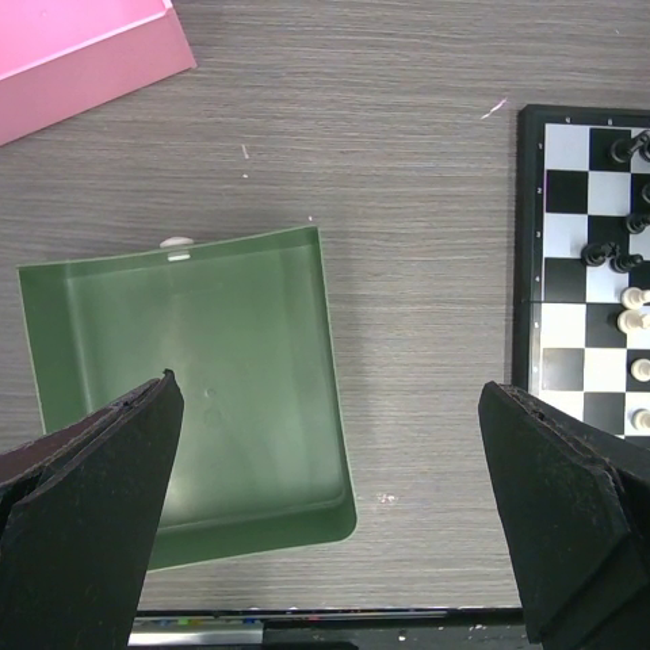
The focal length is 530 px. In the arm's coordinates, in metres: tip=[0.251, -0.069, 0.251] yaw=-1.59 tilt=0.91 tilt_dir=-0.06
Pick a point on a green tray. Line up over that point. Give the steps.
Green tray: at (230, 314)
Spot straight below the gripper: (318, 364)
Error right in the image: about -0.064 m
Error up in the image: about 0.035 m
Image right, in the arm's axes = (cos(yaw), sin(yaw)) = (cos(-1.59), sin(-1.59)) = (-0.019, -1.000)
Image up, in the arm's axes = (-sin(yaw), cos(yaw)) = (1.000, -0.019)
Move = error right * image right + error up * image up = -0.064 * (-0.019, -1.000) + 0.035 * (1.000, -0.019) = (0.036, 0.063) m
Target = tip + move = (0.251, -0.069) + (0.036, 0.063) = (0.287, -0.006) m
Distance to move = sqrt(0.036^2 + 0.063^2) = 0.073 m
Lined up before moving (within 0.02 m)? 0.073 >= 0.02, so no
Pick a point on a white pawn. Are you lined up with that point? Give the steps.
White pawn: at (634, 298)
Spot straight below the gripper: (318, 364)
Error right in the image: about 0.222 m
Error up in the image: about 0.046 m
Image right, in the arm's axes = (cos(yaw), sin(yaw)) = (cos(-1.59), sin(-1.59)) = (-0.019, -1.000)
Image up, in the arm's axes = (-sin(yaw), cos(yaw)) = (1.000, -0.019)
Move = error right * image right + error up * image up = 0.222 * (-0.019, -1.000) + 0.046 * (1.000, -0.019) = (0.042, -0.223) m
Target = tip + move = (0.251, -0.069) + (0.042, -0.223) = (0.293, -0.292) m
Distance to move = sqrt(0.042^2 + (-0.223)^2) = 0.227 m
Lined up (within 0.02 m)? 0.227 >= 0.02, so no
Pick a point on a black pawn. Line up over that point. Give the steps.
Black pawn: at (622, 149)
Spot straight below the gripper: (318, 364)
Error right in the image: about 0.214 m
Error up in the image: about 0.152 m
Image right, in the arm's axes = (cos(yaw), sin(yaw)) = (cos(-1.59), sin(-1.59)) = (-0.019, -1.000)
Image up, in the arm's axes = (-sin(yaw), cos(yaw)) = (1.000, -0.019)
Move = error right * image right + error up * image up = 0.214 * (-0.019, -1.000) + 0.152 * (1.000, -0.019) = (0.148, -0.217) m
Target = tip + move = (0.251, -0.069) + (0.148, -0.217) = (0.399, -0.286) m
Distance to move = sqrt(0.148^2 + (-0.217)^2) = 0.263 m
Lined up before moving (within 0.02 m)? 0.263 >= 0.02, so no
